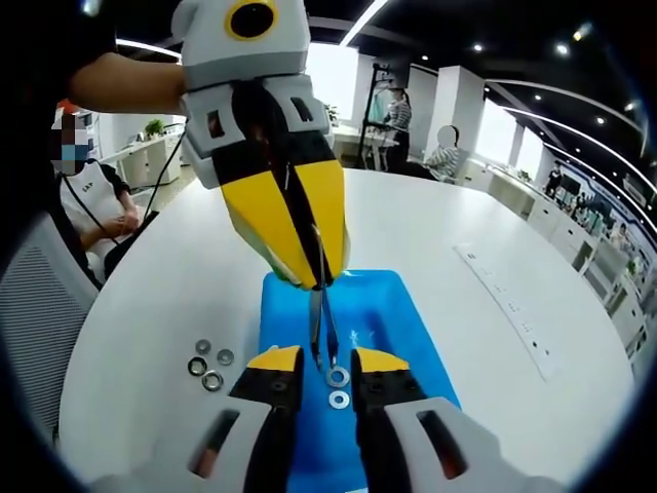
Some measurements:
Prompt: Does the camera see pixel (476,138) from a shorter distance than pixel (259,364)?
Response: no

Prompt: Is the camera closer to pixel (503,213) than to pixel (164,216)?
Response: no

Prompt: Depth-wise, pixel (452,205) or pixel (249,173): which comes first?
Response: Going with pixel (249,173).

Prompt: Let me know the depth of pixel (318,213).
Response: 8.0 centimeters from the camera.

